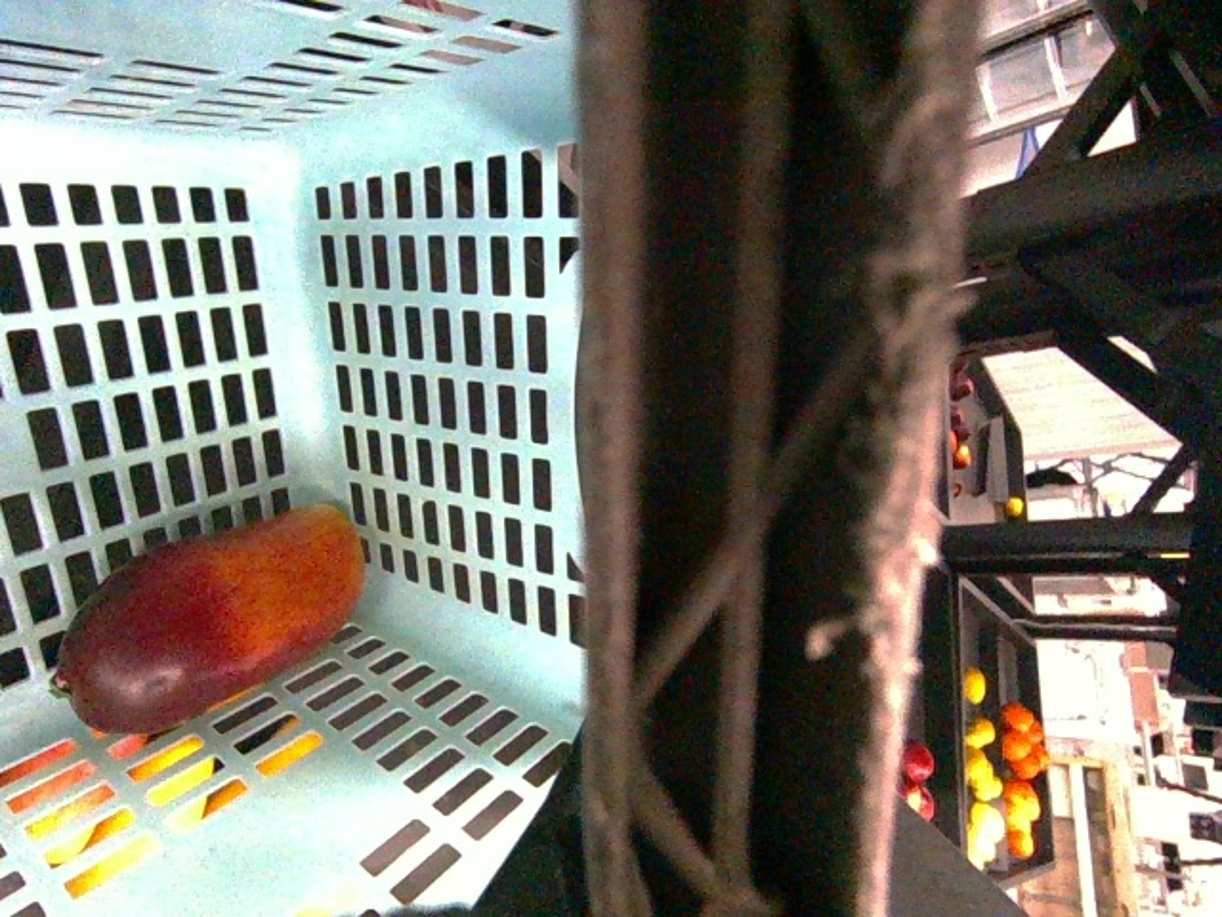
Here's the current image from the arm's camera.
Q: How wide must the gripper open to fit around the small dark red oval mango?
A) 107 mm
B) 59 mm
A: B
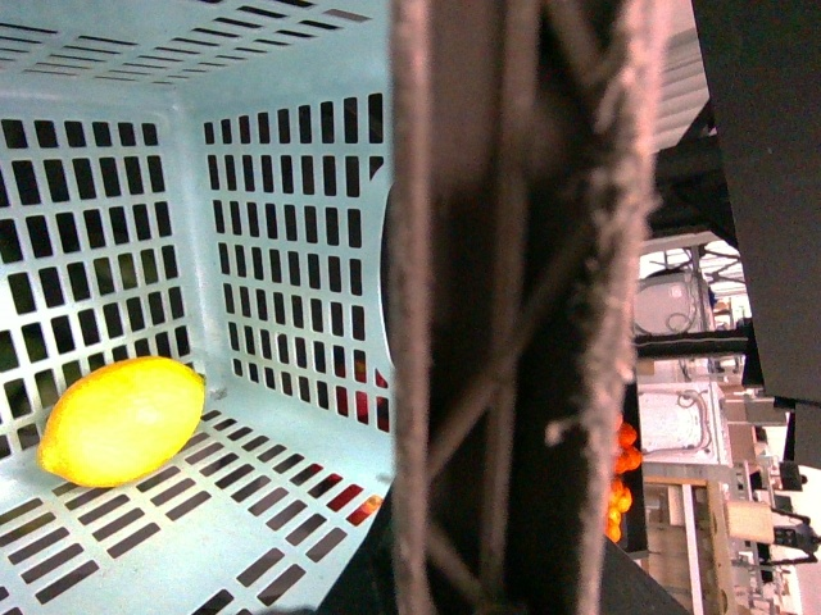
Q: How wide must the gripper open to fit around the lemon?
A) 36 mm
B) 67 mm
C) 20 mm
A: B
